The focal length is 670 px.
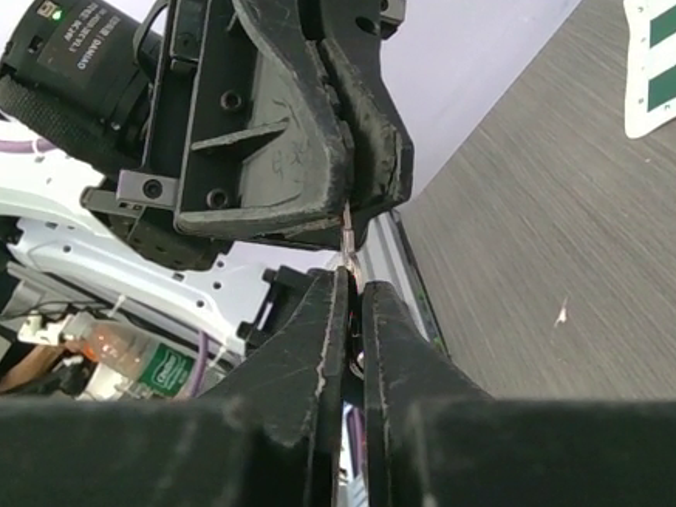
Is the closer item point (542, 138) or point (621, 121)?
point (621, 121)

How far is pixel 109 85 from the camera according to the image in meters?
0.268

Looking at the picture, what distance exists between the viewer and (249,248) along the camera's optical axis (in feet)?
1.847

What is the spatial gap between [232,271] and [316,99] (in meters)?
0.386

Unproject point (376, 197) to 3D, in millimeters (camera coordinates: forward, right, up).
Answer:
(141, 8, 12)

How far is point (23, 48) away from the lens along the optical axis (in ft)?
0.843

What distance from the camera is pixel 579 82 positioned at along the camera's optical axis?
1.942 ft

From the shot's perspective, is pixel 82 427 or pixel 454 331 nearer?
pixel 82 427

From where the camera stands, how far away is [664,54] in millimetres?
504

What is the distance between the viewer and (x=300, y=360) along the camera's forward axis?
3.73 inches

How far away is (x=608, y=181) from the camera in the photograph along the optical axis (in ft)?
1.604

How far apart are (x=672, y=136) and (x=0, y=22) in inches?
25.83

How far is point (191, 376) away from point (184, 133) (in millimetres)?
748

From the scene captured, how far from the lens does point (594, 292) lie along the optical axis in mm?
445

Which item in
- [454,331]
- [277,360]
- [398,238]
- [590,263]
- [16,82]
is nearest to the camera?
[277,360]

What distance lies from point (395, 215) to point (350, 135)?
0.673 meters

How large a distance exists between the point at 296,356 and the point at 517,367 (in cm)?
40.7

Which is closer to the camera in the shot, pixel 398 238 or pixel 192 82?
pixel 192 82

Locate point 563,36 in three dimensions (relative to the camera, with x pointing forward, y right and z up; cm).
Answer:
(65.5, 22.9, 22.0)

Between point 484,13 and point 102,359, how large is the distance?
0.654m

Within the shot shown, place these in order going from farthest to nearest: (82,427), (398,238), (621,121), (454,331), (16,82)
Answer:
(398,238) > (454,331) > (621,121) > (16,82) > (82,427)

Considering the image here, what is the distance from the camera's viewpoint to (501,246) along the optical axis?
0.570 m

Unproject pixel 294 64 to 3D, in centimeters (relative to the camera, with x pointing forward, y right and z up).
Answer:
(15.7, -1.0, 4.5)
